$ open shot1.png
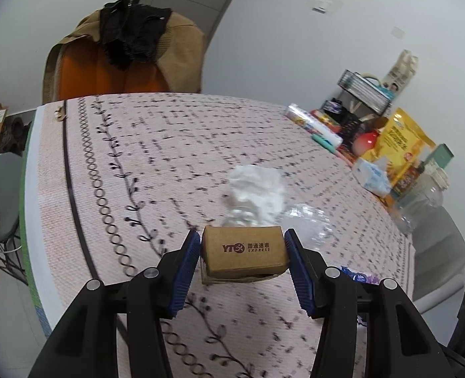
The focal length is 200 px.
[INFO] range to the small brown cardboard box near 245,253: 10.2 centimetres
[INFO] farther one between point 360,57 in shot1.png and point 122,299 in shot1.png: Point 360,57 in shot1.png
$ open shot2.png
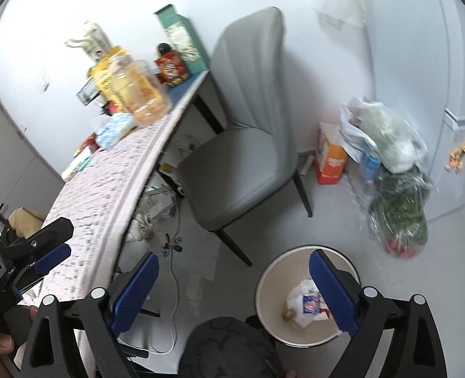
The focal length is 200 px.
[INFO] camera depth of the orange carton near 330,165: 89.0 centimetres
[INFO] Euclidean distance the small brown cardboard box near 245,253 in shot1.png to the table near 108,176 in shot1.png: 18.0 centimetres
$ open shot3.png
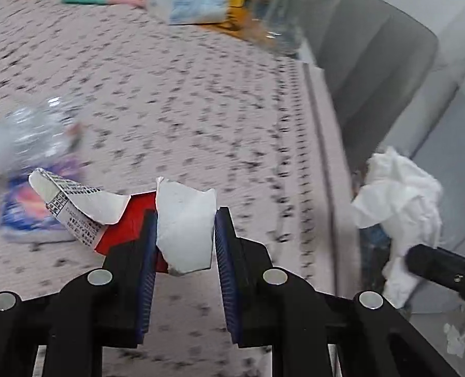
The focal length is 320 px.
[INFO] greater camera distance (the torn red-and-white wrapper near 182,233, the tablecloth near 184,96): The tablecloth
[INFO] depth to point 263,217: 27.5 centimetres
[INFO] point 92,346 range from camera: 5.8 centimetres
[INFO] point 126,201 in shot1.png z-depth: 19.1 centimetres
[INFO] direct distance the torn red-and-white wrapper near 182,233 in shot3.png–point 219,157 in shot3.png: 18.6 centimetres
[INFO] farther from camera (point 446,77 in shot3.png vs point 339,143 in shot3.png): Point 446,77 in shot3.png
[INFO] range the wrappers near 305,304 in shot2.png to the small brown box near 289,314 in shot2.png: 6.0 centimetres
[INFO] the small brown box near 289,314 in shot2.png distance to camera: 53.0 centimetres
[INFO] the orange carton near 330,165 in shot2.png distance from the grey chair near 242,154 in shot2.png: 46.8 centimetres
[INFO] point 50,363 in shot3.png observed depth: 5.0 centimetres
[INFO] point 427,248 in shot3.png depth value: 17.3 centimetres
